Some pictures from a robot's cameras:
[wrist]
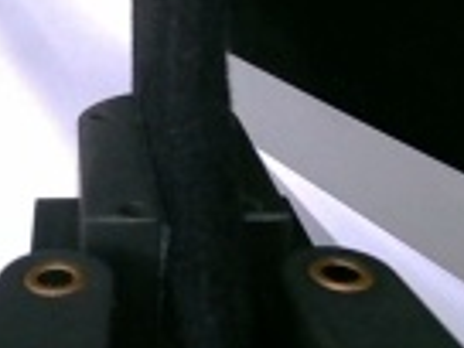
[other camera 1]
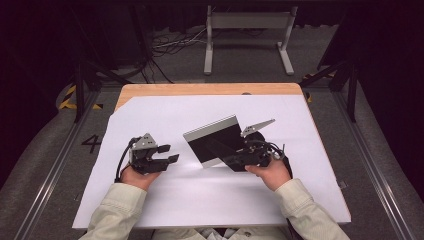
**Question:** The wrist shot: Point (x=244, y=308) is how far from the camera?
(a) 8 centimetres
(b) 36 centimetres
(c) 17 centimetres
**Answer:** (a)

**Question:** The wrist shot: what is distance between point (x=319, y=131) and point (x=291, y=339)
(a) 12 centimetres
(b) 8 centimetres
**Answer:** (a)

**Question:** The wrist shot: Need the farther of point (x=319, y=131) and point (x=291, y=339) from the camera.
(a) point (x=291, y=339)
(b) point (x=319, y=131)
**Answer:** (b)

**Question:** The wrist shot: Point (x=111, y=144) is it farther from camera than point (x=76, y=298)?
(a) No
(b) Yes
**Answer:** (b)

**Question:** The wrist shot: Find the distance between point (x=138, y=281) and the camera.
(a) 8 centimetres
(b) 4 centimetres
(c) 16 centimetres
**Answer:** (a)

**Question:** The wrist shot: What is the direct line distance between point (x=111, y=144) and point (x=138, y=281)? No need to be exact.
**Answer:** 2 centimetres

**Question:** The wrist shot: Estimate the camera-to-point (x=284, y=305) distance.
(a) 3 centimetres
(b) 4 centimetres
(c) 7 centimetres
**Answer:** (c)

